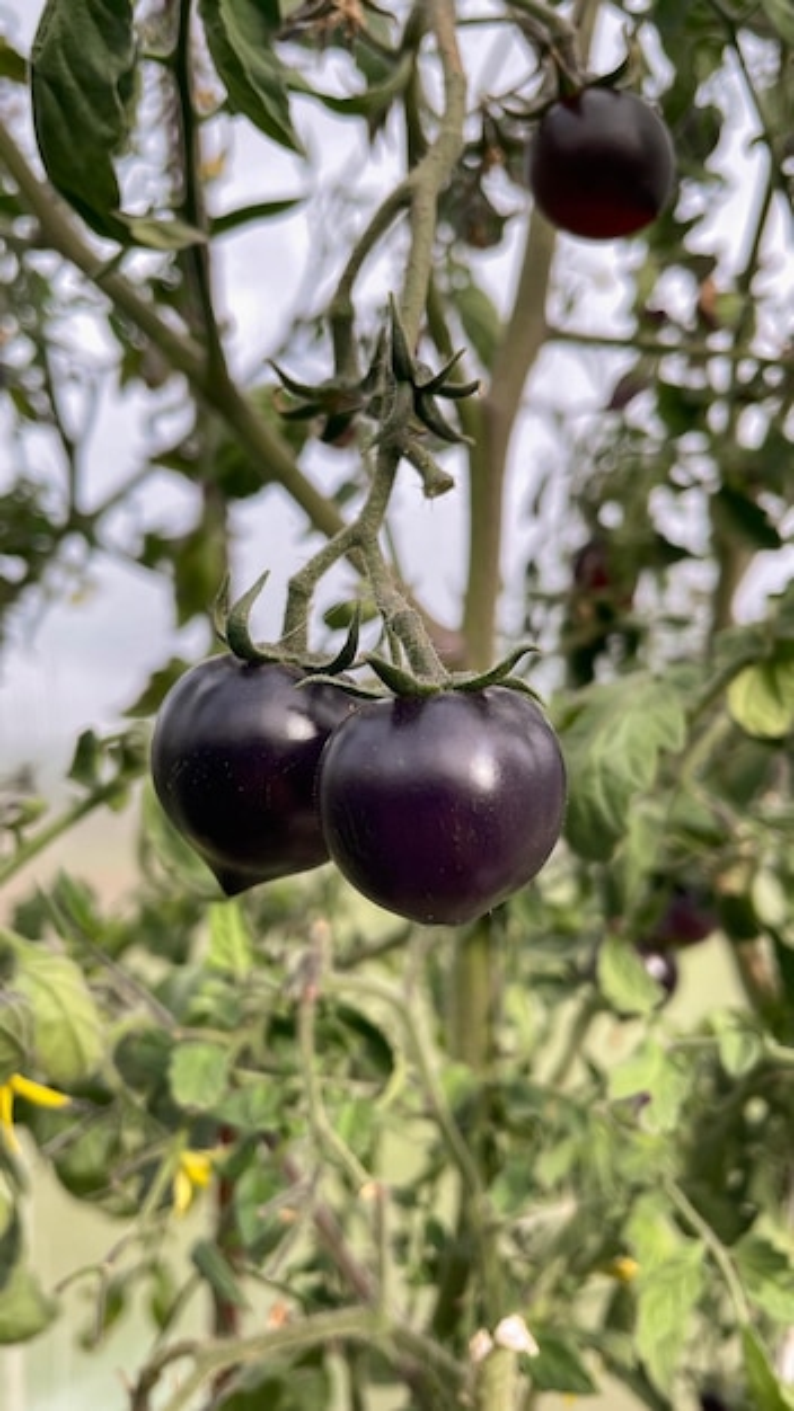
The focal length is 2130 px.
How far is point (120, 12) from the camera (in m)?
0.486
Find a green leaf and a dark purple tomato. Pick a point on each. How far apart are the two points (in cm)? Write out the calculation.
Green leaf: pixel (616, 756), depth ≈ 64.0 cm
Dark purple tomato: pixel (443, 801), depth ≈ 43.3 cm
Offset across the image ≈ 5.7 cm
Depth offset = 64.0 − 43.3 = 20.7 cm
Straight-line distance = √(offset across the image² + depth offset²) = √(5.7² + 20.7²) = 21.5 cm
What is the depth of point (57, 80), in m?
0.487
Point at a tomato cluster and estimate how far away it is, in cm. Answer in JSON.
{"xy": [359, 787], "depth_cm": 43.1}
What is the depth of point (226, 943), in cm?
72.5
